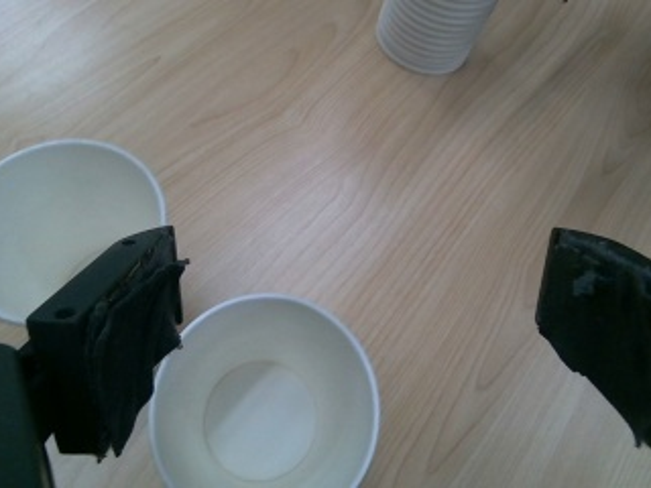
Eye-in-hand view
Query: Check: point x=143, y=432 nearer than 9.9 centimeters to camera? True or false?
Result: False
Query: Let me know whether point x=605, y=192 is farther from the camera than 51 centimeters. True or false?
Result: False
Query: camera distance: point x=165, y=66 less than point x=66, y=238? True or false?
Result: False
Query: Let me know the depth of point x=515, y=82.
Result: About 34 centimeters
Query: Which lies at a shorter distance from the camera: point x=53, y=389 or point x=436, y=175?
Result: Point x=53, y=389
Query: If you stretched a string from point x=165, y=66 straight to point x=66, y=238, how long would it be?
Result: About 15 centimeters
Query: Please compute the straight-line distance between point x=436, y=175 and point x=515, y=82.
Result: About 12 centimeters
